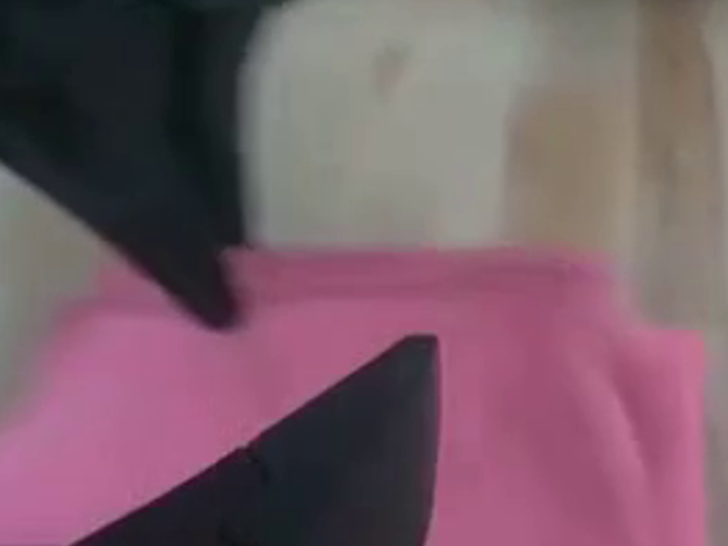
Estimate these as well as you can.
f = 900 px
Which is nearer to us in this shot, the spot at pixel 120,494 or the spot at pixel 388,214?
I'd say the spot at pixel 120,494.
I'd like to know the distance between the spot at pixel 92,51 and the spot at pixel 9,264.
Estimated: 12cm.
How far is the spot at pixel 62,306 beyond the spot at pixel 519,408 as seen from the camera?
Looks like 6cm.
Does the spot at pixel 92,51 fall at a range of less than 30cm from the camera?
yes
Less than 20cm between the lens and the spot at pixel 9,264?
no
